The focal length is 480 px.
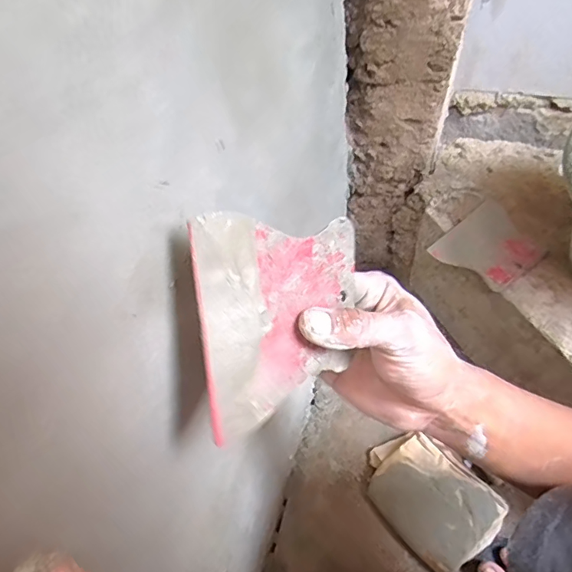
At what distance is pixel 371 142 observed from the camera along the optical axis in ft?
2.163

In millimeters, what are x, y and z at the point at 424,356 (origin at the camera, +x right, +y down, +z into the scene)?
(82, 42, 285)

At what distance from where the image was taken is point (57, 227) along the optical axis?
166mm

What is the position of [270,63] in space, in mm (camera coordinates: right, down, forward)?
(-11, -162, 350)

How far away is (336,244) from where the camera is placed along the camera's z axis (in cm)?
28.8

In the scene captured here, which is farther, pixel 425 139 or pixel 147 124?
pixel 425 139

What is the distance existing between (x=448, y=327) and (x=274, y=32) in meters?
0.558

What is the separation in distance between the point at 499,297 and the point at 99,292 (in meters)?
0.540

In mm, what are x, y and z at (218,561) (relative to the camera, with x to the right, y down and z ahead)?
(-65, 268, 467)

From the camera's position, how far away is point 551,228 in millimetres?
630

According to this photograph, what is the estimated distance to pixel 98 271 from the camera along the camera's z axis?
18.9 cm

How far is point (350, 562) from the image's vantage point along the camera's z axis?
0.655m

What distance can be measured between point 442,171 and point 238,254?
1.790 feet

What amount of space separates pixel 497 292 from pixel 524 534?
363 mm

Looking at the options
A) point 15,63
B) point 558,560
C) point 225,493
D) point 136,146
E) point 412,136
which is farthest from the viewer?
point 412,136

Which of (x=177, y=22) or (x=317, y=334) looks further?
(x=317, y=334)

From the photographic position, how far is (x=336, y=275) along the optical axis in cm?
29.3

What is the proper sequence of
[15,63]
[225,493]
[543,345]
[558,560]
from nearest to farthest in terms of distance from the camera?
[15,63] → [558,560] → [225,493] → [543,345]

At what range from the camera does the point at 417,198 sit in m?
0.706

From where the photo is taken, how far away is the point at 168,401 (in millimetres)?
277

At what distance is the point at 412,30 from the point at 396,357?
16.09 inches

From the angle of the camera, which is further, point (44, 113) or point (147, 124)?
point (147, 124)

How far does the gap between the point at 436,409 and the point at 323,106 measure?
34.8 cm
